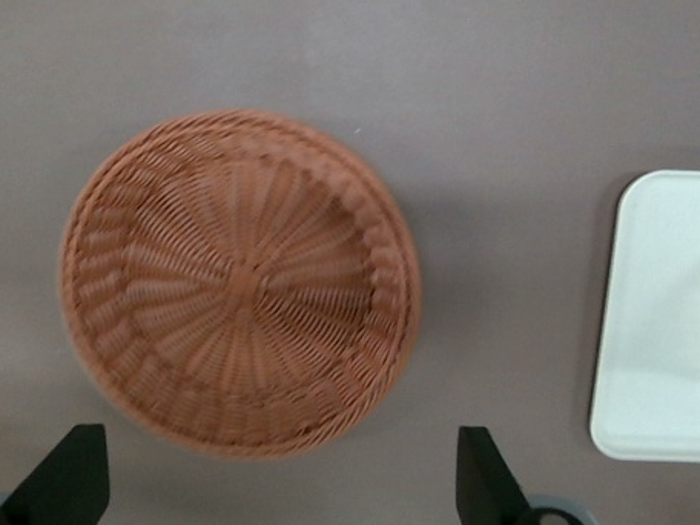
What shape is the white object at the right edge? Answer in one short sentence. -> It looks like a rectangle with rounded corners.
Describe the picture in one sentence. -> A round, brown woven basket sits empty on a grey surface beside a partly visible white tray, with dark gripper fingers at the bottom of the view.
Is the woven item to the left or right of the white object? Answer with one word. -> Left
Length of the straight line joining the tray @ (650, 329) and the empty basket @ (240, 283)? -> 365 millimetres.
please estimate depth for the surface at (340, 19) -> 477 millimetres.
